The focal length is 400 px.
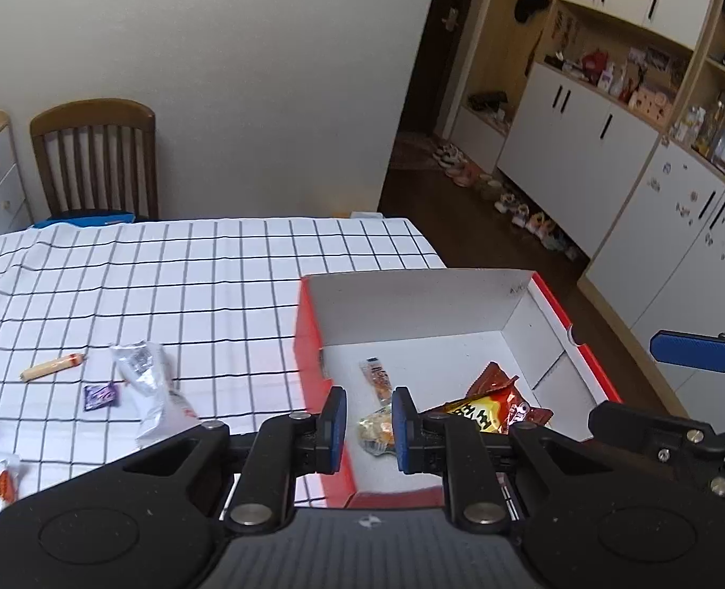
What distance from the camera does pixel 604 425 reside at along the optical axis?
0.432 feet

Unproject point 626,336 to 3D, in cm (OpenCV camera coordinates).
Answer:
(134.1, 20.6, 169.9)

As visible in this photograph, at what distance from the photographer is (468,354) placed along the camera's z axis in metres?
0.485

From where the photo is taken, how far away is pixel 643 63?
5.184 ft

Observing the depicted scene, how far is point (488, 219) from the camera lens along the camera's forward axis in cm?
234.5

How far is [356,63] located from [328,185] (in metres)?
0.457

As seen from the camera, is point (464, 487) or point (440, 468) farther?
point (440, 468)

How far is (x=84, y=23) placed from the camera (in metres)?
0.696

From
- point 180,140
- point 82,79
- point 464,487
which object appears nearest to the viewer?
point 464,487

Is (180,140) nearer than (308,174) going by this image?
Yes

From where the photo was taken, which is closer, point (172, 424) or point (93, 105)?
point (172, 424)

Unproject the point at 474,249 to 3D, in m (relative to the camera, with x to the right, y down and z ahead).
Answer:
(0.599, -0.241, 2.067)

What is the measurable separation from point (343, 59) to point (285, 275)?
0.880 m

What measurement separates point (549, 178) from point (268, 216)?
1.668 m

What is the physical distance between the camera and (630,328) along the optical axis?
1.677m

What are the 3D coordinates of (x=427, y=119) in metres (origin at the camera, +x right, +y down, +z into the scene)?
(0.527, -1.433, 3.021)

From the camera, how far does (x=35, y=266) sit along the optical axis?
17.19 inches

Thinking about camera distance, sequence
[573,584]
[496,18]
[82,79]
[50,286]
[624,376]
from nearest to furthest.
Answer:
[573,584] < [50,286] < [82,79] < [624,376] < [496,18]

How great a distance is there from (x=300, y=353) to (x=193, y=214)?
1077 millimetres

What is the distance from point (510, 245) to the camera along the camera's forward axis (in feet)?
7.147

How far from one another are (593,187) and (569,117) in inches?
17.32

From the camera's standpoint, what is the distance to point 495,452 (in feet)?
0.295

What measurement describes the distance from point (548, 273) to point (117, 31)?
87.38 inches
